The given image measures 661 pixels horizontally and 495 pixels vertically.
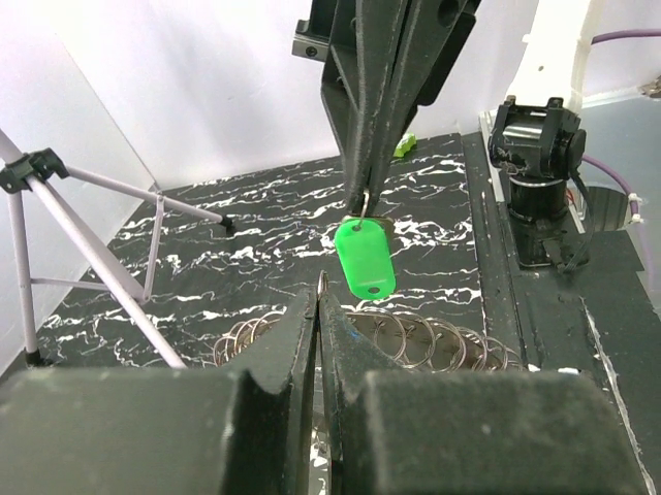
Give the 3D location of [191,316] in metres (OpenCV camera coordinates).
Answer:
(-0.188, 0.094, 0.578)

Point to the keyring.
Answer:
(323, 276)

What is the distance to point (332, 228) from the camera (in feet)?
2.058

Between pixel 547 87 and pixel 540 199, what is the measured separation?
5.03 inches

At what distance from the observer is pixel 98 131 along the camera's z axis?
842 mm

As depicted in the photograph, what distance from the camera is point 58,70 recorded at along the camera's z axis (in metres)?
0.765

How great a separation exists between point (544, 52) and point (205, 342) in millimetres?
514

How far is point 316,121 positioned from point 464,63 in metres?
0.278

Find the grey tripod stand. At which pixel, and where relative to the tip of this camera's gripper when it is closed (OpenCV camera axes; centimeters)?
(83, 227), offset (-27.9, -4.6, 32.0)

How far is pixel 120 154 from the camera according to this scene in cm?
89.2

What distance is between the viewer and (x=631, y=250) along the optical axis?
43.2cm

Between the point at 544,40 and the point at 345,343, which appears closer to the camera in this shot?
the point at 345,343

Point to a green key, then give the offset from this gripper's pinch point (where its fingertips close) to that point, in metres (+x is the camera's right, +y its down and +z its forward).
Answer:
(366,260), offset (0.021, -0.014, 0.030)

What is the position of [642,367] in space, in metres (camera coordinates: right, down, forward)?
(0.275, 0.100, 0.343)

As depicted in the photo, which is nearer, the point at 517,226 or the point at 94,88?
the point at 517,226

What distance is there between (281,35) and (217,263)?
39.9 cm

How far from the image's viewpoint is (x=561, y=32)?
396 mm

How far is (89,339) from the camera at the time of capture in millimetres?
612

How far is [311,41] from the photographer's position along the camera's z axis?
0.198 metres

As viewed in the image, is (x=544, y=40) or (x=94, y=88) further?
(x=94, y=88)
